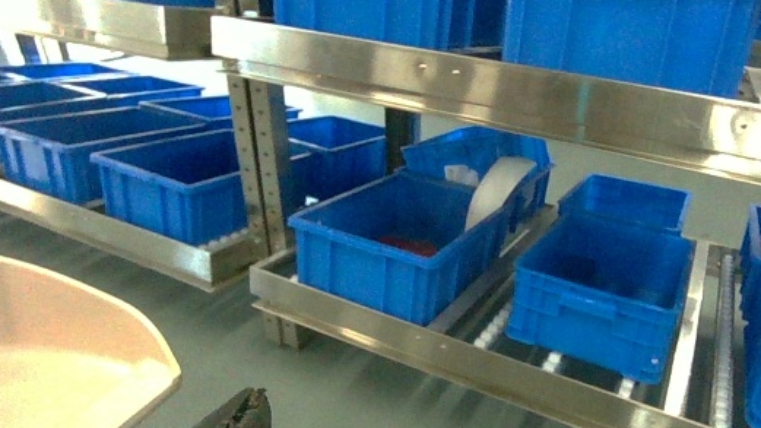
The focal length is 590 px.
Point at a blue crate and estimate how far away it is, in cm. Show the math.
Location: (698, 15)
Endpoints: (509, 9), (753, 36)
Span in pixels = sqrt((753 - 509)**2 + (36 - 9)**2) = 245 px
True span ~ 32.9 cm
Depth = focal length * true span / span in pixels = 590 * 32.9 / 245 = 79.2 cm
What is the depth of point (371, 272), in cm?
121.0
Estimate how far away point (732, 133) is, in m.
0.775
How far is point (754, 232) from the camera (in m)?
1.545
